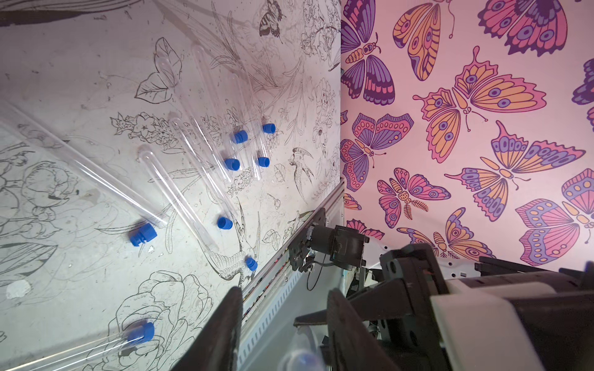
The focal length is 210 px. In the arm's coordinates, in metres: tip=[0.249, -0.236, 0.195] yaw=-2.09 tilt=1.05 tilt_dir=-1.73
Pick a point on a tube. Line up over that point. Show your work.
Tube: pixel (147, 157)
Where the gripper would land: (115, 222)
Gap right in the picture ≈ 0.030 m
Gap up in the picture ≈ 0.055 m
Picture right, in the arm's axes = (cos(yaw), sin(yaw)) = (cos(-2.09), sin(-2.09)) = (-0.496, -0.868)
Picture up, in the arm's axes = (-sin(yaw), cos(yaw)) = (0.868, -0.496)
Move = gap right * picture right + gap up * picture up = 0.030 * (-0.496, -0.868) + 0.055 * (0.868, -0.496) = (0.033, -0.053) m
New position = tip + move = (0.249, -0.236) + (0.033, -0.053) = (0.282, -0.289) m
Length of the move = sqrt(0.033^2 + (-0.053)^2) = 0.062 m
Lined up already (within 0.02 m)? 0.062 >= 0.02, so no
